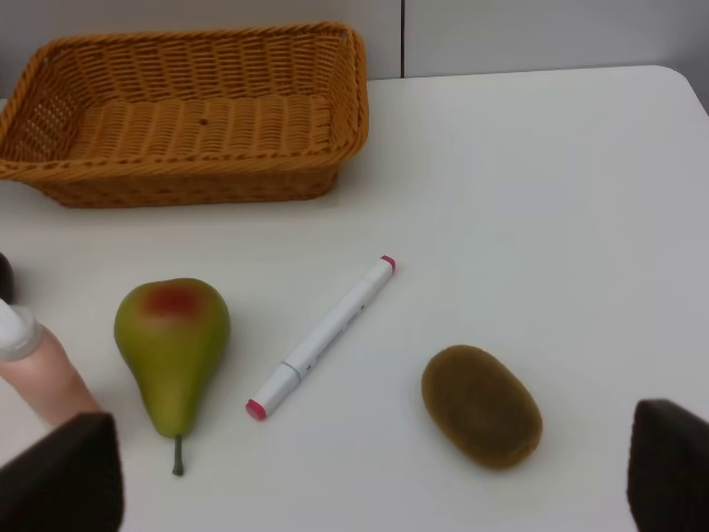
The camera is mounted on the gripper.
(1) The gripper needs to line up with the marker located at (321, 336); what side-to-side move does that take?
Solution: 2.5 cm left.
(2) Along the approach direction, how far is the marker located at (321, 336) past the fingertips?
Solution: 29.7 cm.
